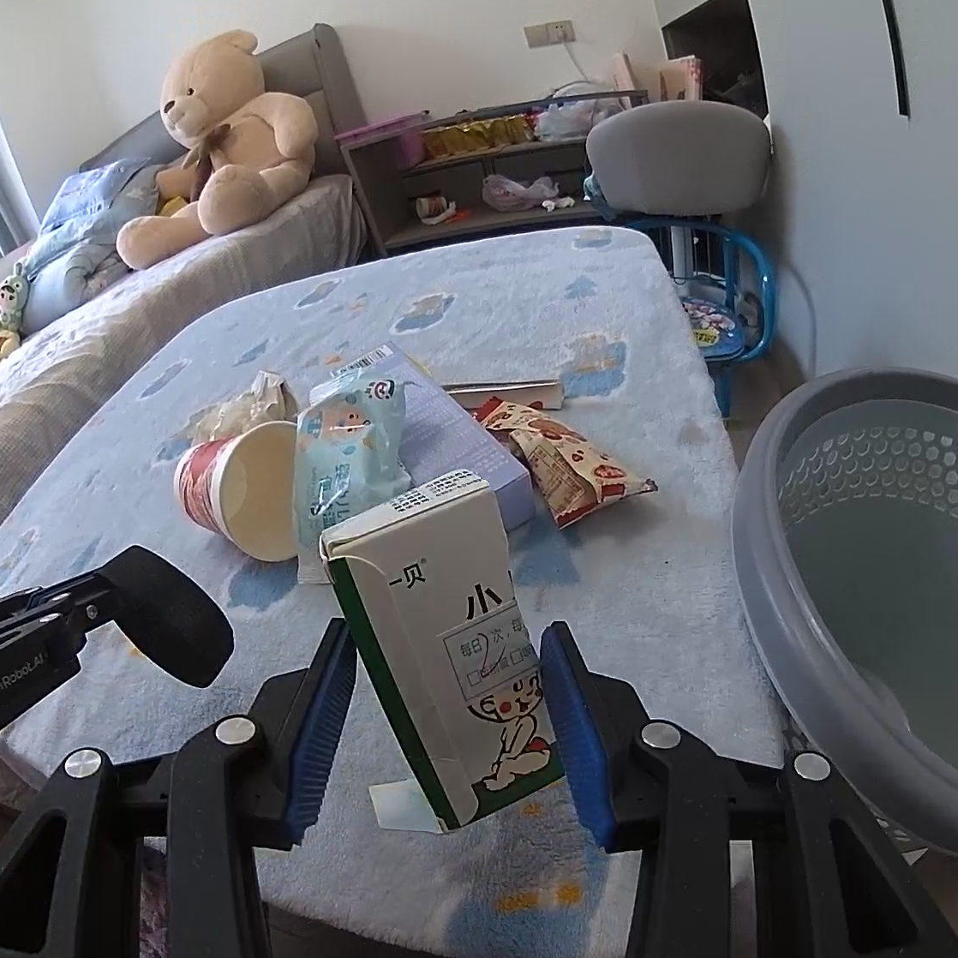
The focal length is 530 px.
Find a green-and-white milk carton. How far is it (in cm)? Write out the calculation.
Pixel: (440, 579)
Opposite edges: (366, 670), (529, 633)
Size in the image = √((529 − 366)² + (670 − 633)²) = 167 px
Real size ≈ 3.7 cm
Distance from the camera = focal length × real size / size in the image = 530 × 3.7 / 167 = 11.7 cm
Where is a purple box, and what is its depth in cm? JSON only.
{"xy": [458, 434], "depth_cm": 25.0}
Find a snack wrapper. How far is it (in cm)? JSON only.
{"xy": [569, 468], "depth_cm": 23.0}
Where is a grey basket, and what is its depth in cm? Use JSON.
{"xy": [766, 476], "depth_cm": 18.3}
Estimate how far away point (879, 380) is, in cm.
21.5
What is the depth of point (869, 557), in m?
0.280
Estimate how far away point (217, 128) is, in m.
1.275
